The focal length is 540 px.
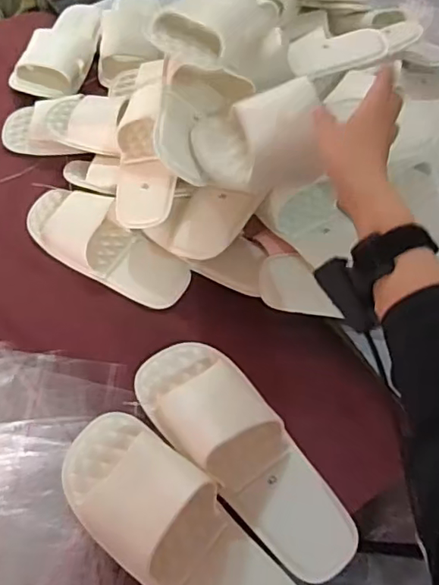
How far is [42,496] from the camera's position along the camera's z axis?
1.710 feet

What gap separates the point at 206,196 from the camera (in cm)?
66.0

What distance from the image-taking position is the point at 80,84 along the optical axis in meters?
0.86

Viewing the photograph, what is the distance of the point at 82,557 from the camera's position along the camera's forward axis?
0.50 metres

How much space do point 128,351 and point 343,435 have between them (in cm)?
25.9

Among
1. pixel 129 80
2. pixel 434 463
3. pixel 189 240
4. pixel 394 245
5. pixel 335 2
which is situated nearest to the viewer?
pixel 434 463

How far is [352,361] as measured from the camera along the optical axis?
0.61 metres

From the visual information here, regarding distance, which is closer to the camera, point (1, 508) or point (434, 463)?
point (434, 463)

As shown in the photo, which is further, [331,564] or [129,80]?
[129,80]

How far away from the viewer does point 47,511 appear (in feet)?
1.69

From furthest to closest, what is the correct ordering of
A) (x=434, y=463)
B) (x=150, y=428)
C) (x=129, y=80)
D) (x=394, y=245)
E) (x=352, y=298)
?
(x=129, y=80) → (x=150, y=428) → (x=352, y=298) → (x=394, y=245) → (x=434, y=463)

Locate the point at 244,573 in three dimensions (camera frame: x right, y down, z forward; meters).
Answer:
(0.021, 0.260, 0.509)

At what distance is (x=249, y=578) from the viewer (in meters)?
0.51

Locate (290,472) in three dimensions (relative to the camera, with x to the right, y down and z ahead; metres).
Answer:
(0.069, 0.181, 0.559)

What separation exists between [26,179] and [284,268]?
0.38 meters

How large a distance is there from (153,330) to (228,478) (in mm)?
197

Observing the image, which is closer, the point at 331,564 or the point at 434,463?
the point at 434,463

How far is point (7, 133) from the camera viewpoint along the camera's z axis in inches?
30.28

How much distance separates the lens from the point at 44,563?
49.1cm

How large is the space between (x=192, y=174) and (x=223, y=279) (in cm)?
13.8

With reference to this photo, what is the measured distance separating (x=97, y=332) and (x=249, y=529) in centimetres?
27.7

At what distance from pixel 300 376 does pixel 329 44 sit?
0.47m

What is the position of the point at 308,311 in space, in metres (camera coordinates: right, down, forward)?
(0.099, 0.021, 0.628)
